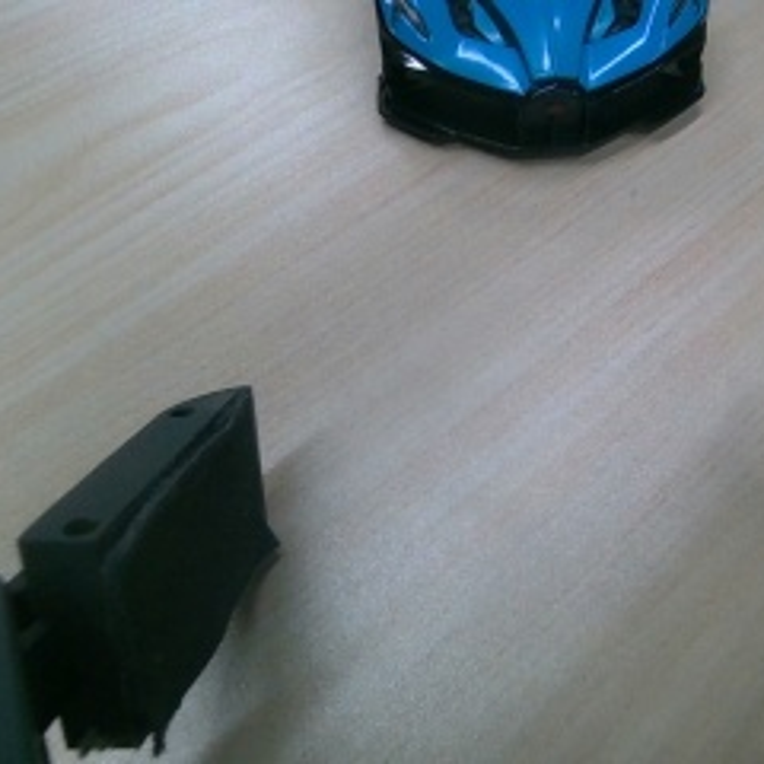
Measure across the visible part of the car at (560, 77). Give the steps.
Physical span ≈ 6.5 cm
Edges: (380, 77), (701, 77)
Apparent span = 701 − 380 = 321 px
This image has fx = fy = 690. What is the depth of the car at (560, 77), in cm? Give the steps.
Depth = focal length × physical span ÷ apparent span = 690 × 6.5 ÷ 321 = 14.0 cm
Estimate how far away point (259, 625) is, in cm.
9.6
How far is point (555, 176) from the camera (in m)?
0.14
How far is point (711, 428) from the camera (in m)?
0.11
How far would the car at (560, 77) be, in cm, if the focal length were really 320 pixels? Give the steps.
Depth = focal length × physical span ÷ apparent span = 320 × 6.5 ÷ 321 = 6.5 cm
